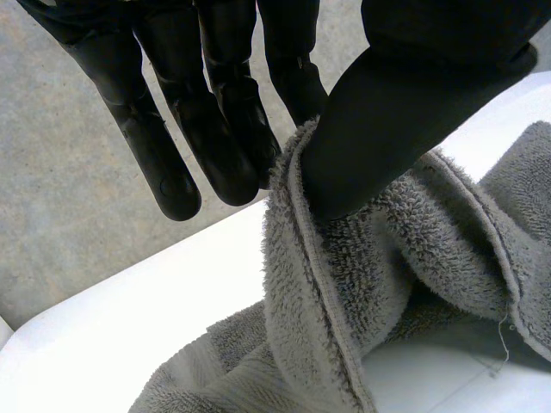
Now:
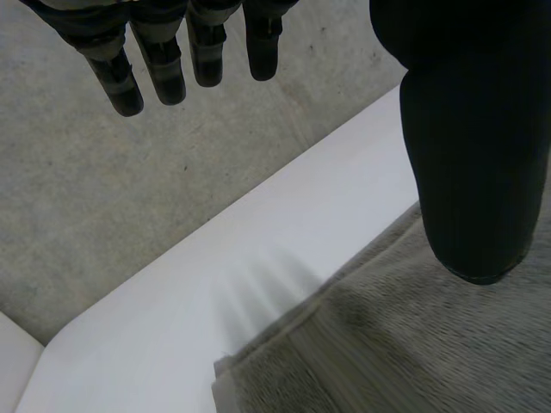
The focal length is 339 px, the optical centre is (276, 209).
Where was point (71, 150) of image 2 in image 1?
[72, 161]
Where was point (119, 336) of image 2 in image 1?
[81, 331]
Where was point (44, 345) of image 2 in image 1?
[14, 330]
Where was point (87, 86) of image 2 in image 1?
[95, 109]
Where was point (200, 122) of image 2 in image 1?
[188, 153]
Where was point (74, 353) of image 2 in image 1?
[39, 340]
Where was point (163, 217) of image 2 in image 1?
[142, 230]
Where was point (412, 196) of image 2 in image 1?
hidden
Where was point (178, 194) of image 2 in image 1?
[159, 212]
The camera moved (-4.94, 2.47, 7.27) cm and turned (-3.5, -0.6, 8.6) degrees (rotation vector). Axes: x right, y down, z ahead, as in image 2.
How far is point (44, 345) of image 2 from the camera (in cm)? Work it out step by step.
Same point in image 1: (14, 330)
Lens distortion: small
Without the rotation = (14, 330) rotated by (3.5, 0.6, -8.6) degrees = (44, 342)
Shift in y = 342 − 345 = -3 px, too small to triangulate
Estimated depth ≈ 55.2 cm
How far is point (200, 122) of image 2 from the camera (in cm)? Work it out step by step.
Same point in image 1: (188, 153)
Lens distortion: small
Without the rotation = (188, 153) rotated by (3.5, 0.6, -8.6) degrees = (182, 145)
Shift in y = 145 − 122 = 23 px
Pixels from centre = 145 − 209 = -64 px
Depth = (focal length × move down − pixels from centre × move ahead) ÷ shift = (339 × 2.47 − (-64) × 7.27) ÷ 23 = (837.33 − (-465.28)) ÷ 23 = 1302.61 ÷ 23 = 56.6 cm
